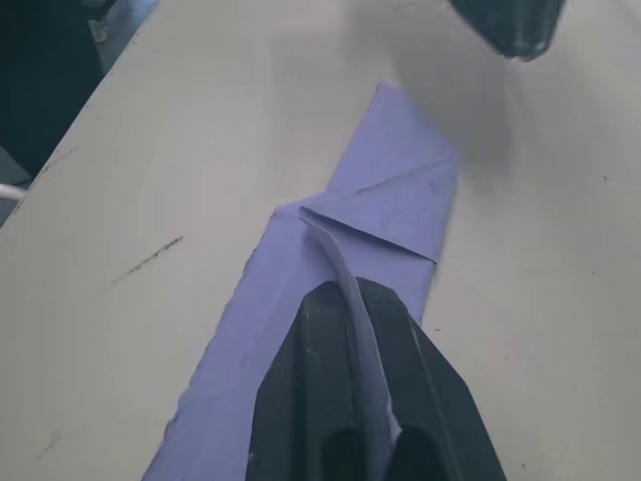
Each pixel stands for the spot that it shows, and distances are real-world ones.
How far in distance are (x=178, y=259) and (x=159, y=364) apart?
29mm

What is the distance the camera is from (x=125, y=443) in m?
0.088

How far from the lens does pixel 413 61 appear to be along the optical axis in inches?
7.01

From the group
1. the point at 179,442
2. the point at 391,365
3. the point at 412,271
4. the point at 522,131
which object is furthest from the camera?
the point at 522,131

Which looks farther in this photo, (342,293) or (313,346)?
(342,293)

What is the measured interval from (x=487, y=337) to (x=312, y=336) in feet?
0.188

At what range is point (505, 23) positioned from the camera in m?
0.097

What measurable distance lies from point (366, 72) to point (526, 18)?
3.24 inches

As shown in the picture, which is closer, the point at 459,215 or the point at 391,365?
the point at 391,365

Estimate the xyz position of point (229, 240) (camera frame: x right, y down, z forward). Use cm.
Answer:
(-2.5, 0.0, 11.8)

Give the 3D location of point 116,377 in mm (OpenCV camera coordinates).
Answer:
(-46, 31, 95)

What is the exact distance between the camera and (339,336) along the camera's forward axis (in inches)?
2.83

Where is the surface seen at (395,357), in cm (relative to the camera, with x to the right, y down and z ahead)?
(1.1, 1.8, 6.6)

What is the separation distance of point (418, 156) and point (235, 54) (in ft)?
0.282

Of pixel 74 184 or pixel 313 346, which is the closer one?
pixel 313 346

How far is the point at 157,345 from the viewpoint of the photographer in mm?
100

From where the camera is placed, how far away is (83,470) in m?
0.085

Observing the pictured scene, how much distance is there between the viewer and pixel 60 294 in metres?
0.106

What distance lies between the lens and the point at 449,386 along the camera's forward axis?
6.4cm

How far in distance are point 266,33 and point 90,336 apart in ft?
0.463

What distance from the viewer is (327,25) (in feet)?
0.619

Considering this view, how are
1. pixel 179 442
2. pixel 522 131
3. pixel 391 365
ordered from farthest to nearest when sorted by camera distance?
1. pixel 522 131
2. pixel 179 442
3. pixel 391 365

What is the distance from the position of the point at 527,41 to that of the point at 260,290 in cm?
8.4
